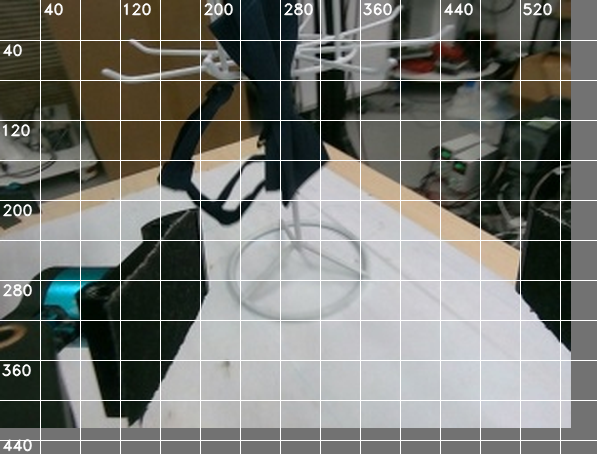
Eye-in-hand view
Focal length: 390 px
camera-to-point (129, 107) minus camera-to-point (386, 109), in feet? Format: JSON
{"estimate_ft": -2.4}

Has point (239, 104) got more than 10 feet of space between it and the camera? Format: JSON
{"estimate": false}

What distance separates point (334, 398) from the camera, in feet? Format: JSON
{"estimate_ft": 0.9}

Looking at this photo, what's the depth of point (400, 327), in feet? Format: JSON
{"estimate_ft": 1.0}

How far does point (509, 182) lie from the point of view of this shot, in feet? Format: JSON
{"estimate_ft": 4.7}

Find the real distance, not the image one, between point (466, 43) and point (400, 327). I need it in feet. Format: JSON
{"estimate_ft": 11.2}

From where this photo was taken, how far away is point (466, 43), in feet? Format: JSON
{"estimate_ft": 10.0}

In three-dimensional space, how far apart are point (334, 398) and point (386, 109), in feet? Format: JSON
{"estimate_ft": 8.3}

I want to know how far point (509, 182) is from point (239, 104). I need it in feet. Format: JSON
{"estimate_ft": 4.5}

